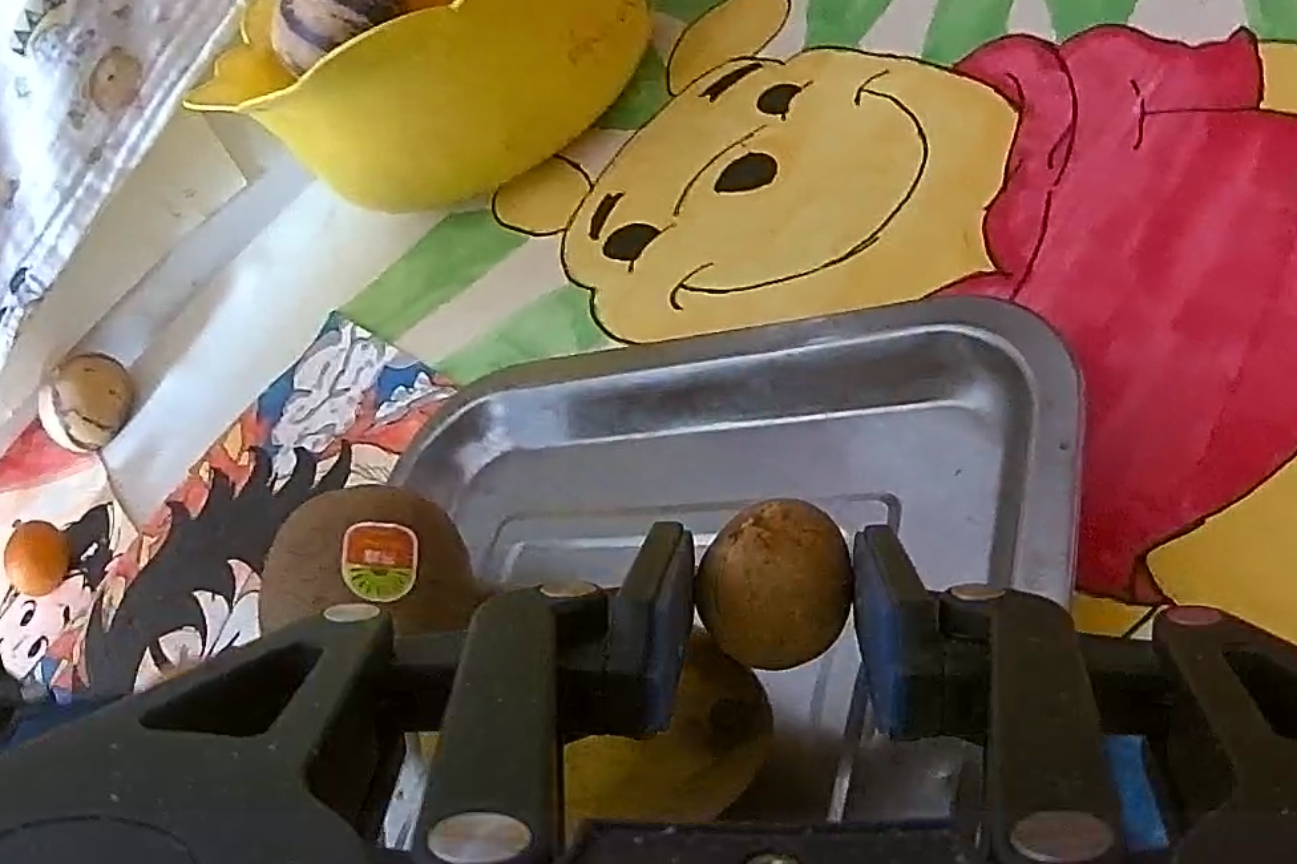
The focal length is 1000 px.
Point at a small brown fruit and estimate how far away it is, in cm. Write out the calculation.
Position in the image: (772, 582)
Edges: (772, 499), (772, 670)
Size in pixels = 670 - 499 = 171 px
True size ~ 2.4 cm
Distance from the camera = focal length * true size / size in pixels = 1000 * 2.4 / 171 = 14.0 cm
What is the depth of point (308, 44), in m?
0.30
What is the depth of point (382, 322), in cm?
36.5
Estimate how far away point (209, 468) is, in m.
0.34
